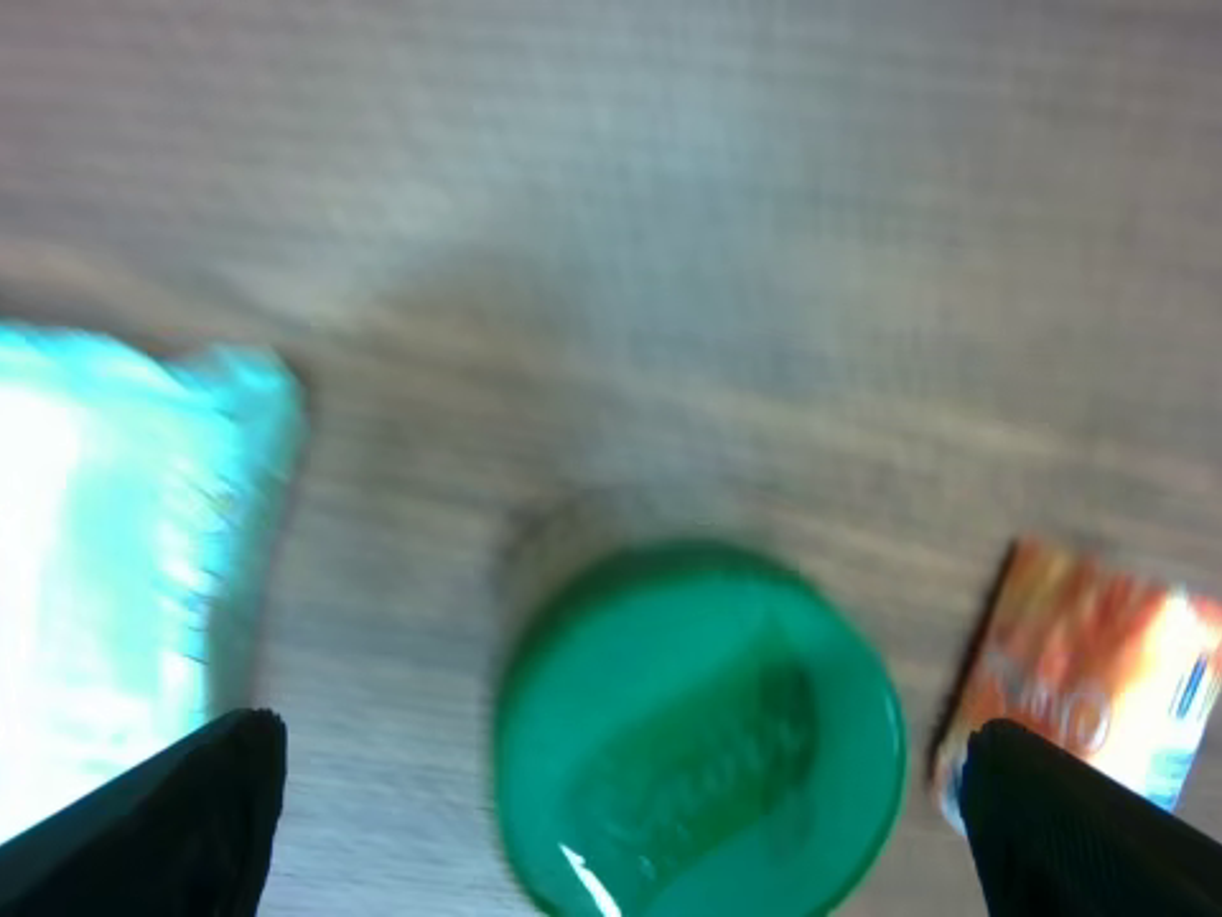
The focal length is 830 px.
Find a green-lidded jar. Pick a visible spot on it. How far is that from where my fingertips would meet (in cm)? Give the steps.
Where the fingertips would meet: pixel (627, 758), depth ≈ 9.5 cm
Green-lidded jar: pixel (701, 737), depth ≈ 12.6 cm
Ahead = object depth - fingertip depth = 12.6 - 9.5 = 3.1 cm
Right of the fingertips ≈ 1.1 cm
Down from the fingertips ≈ 0.8 cm
Distance = sqrt(ahead^2 + right^2 + down^2) = sqrt(3.1^2 + 1.1^2 + 0.8^2) = 3.4 cm
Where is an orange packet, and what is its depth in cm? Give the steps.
Pixel: (1108, 648)
Edge pixels: (970, 669), (1191, 753)
Size in the image = sqrt((1191 - 970)^2 + (753 - 669)^2) = 236 px
Real size ≈ 5.3 cm
Depth = focal length * real size / size in the image = 830 * 5.3 / 236 = 18.6 cm
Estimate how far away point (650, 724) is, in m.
0.125
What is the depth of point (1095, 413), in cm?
22.0
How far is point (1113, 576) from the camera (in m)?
0.186
